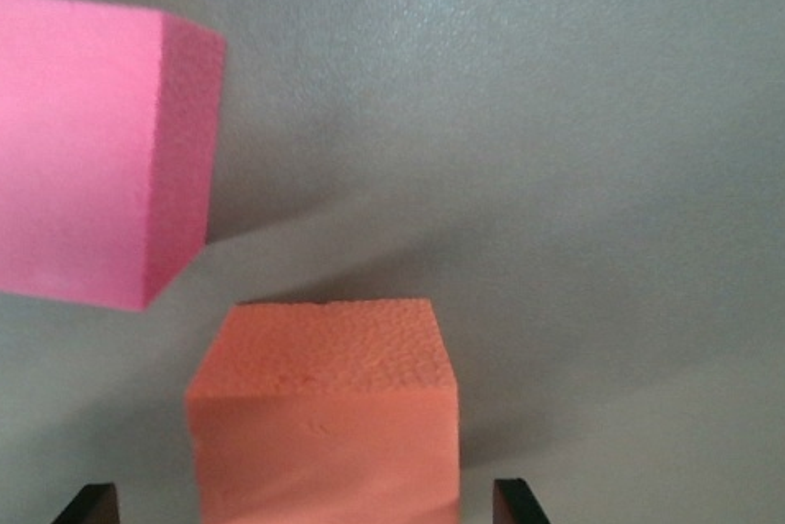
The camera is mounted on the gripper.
1. Which direction, right or left, gets the pink block seen at (x=40, y=127) over to the orange block seen at (x=324, y=403)?
right
2. From the orange block seen at (x=324, y=403), which vertical direction in the image leads to the pink block seen at (x=40, y=127)? Say up or down.
up
